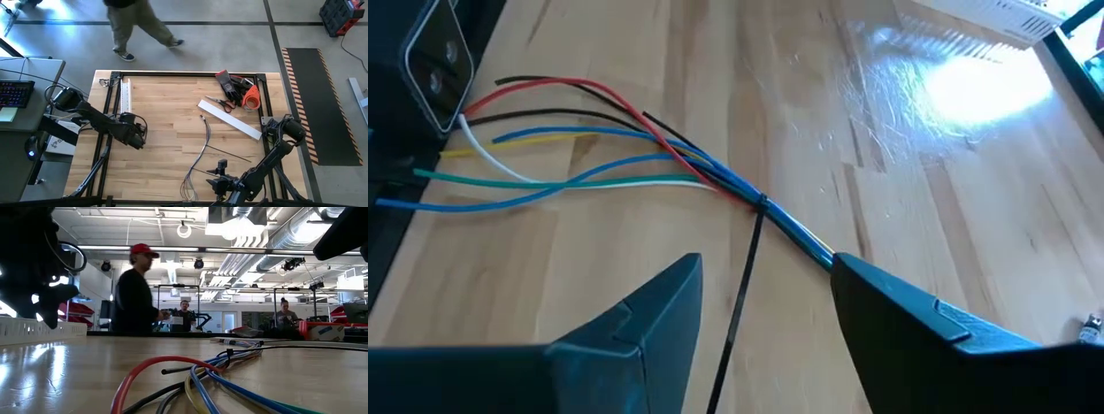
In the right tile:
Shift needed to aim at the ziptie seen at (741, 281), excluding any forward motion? left: 8 millimetres / down: 50 millimetres
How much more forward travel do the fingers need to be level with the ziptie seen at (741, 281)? 75 millimetres
